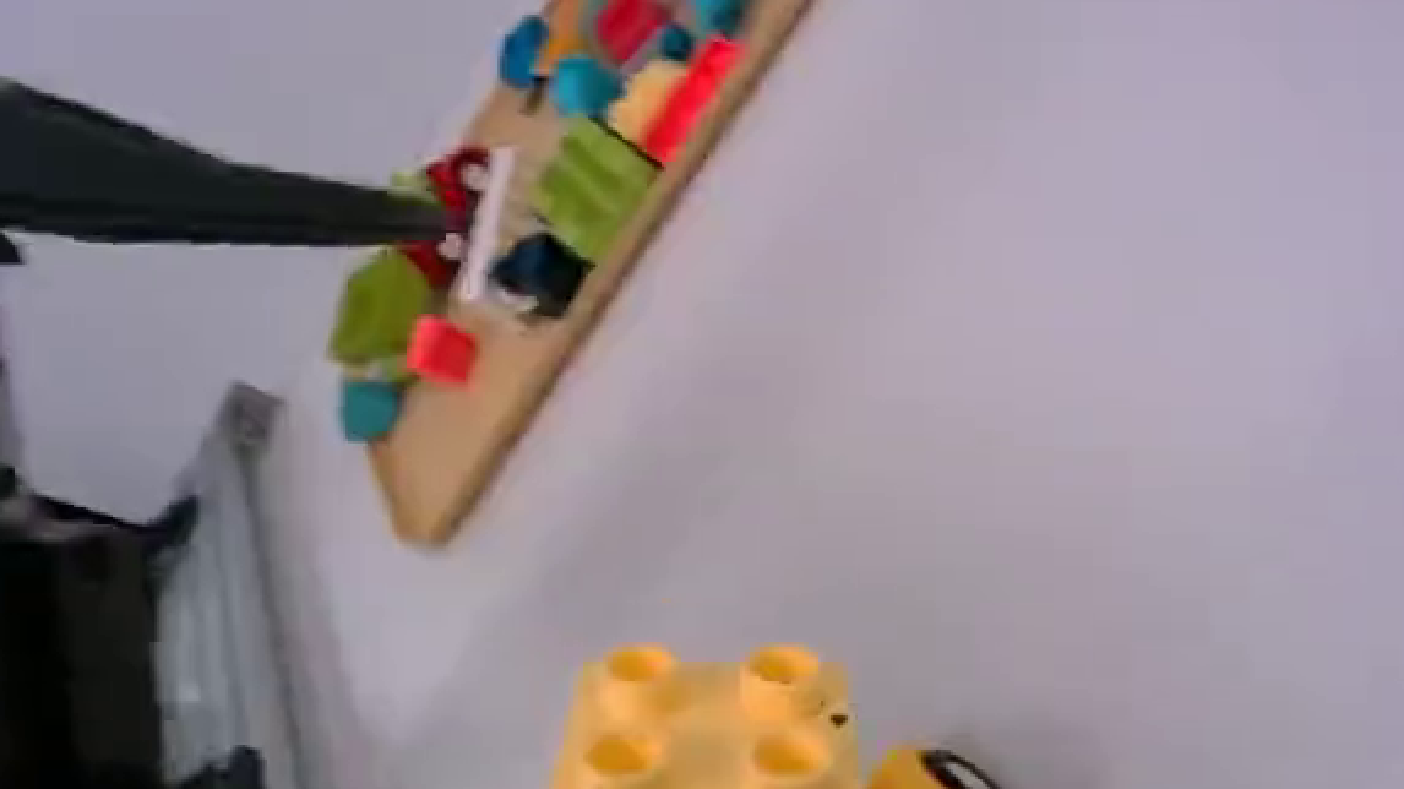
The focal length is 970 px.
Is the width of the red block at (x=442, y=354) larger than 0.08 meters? Nope.
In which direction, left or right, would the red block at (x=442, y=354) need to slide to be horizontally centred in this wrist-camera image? Right.
